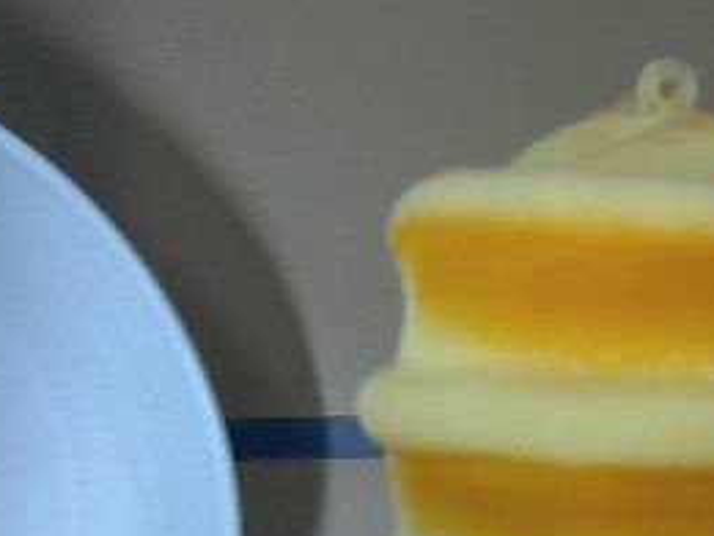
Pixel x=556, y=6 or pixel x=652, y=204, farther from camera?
pixel x=556, y=6
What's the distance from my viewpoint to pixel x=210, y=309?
approx. 29.3 cm
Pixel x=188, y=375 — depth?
approx. 27.1 cm
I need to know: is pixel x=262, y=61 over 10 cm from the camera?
yes
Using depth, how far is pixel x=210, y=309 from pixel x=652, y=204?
approx. 19.0 cm
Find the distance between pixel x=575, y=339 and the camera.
approx. 11.5 cm
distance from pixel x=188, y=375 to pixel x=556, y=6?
approx. 11.0 cm
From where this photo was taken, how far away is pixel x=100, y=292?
approx. 28.6 cm
